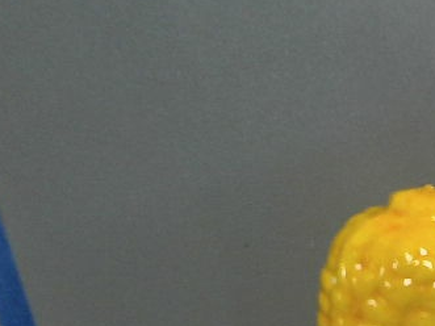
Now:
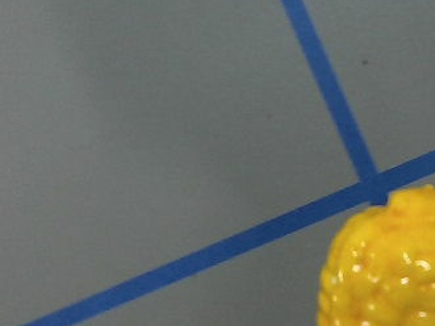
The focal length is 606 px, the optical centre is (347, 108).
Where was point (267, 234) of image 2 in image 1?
out of view
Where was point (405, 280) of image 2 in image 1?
moved
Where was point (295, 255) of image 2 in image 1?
out of view
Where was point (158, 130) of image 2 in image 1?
out of view
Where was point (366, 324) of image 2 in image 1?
moved
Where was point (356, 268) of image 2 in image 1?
moved
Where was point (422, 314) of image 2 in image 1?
moved
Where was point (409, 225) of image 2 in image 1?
moved
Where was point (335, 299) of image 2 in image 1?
moved
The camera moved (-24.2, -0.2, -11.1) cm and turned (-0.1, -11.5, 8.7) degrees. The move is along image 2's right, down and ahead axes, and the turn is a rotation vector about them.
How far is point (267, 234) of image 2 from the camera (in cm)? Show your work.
Same point in image 1: out of view, so can't triangulate
Estimated depth: about 34.2 cm
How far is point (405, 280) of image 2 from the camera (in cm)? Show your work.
Same point in image 1: it moved, so can't triangulate
Estimated depth: about 14.4 cm
